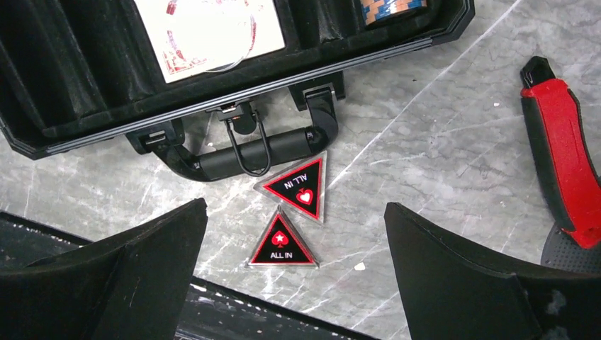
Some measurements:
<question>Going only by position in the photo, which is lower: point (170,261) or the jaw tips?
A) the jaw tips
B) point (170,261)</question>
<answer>B</answer>
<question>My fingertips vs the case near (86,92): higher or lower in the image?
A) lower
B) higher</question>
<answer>A</answer>
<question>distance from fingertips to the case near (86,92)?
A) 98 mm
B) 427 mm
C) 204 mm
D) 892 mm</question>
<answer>C</answer>
